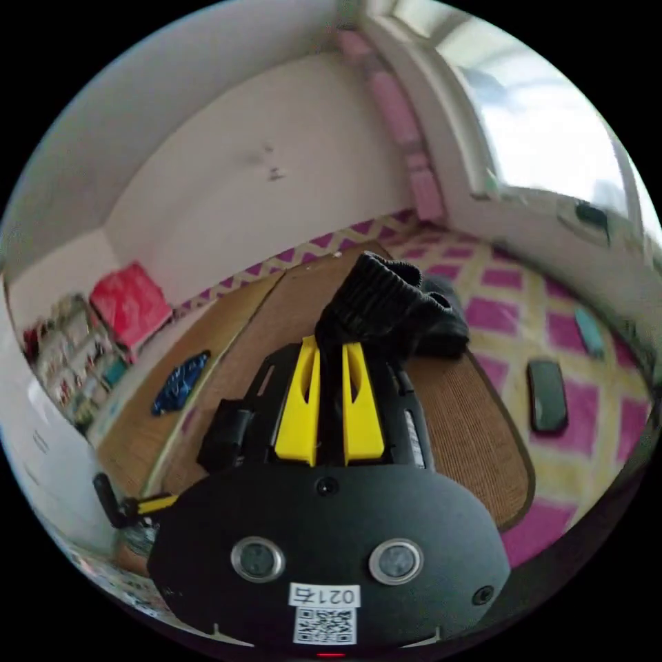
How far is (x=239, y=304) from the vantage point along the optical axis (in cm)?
169.0

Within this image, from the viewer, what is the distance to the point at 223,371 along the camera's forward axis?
2.864 feet

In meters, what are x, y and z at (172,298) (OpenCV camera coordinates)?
(-2.527, -0.616, 2.407)

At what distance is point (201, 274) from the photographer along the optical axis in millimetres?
2238

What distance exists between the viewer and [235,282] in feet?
7.569

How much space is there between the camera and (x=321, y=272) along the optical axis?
62.40 inches

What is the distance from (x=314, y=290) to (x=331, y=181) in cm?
137.2

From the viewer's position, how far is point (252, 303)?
5.188 ft

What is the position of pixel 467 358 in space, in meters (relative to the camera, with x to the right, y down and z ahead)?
(0.386, 0.058, 0.493)

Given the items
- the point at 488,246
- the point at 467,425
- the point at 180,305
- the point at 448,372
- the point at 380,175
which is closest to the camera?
the point at 467,425

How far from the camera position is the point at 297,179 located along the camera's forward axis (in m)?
1.666

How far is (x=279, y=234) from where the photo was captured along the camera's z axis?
1.998 m

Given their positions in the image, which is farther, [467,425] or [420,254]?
[420,254]

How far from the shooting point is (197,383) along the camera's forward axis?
863 millimetres

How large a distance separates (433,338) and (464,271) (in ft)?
2.162

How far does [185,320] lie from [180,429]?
2.206 meters

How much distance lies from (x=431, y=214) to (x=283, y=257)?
1.692 m

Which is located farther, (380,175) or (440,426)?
(380,175)

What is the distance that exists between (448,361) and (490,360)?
135mm

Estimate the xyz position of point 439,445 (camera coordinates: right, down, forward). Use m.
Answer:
(0.224, 0.226, 0.349)

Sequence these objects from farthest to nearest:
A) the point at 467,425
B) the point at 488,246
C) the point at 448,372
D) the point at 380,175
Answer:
the point at 380,175, the point at 488,246, the point at 448,372, the point at 467,425

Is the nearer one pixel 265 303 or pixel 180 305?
pixel 265 303

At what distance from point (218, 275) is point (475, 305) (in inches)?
107.31
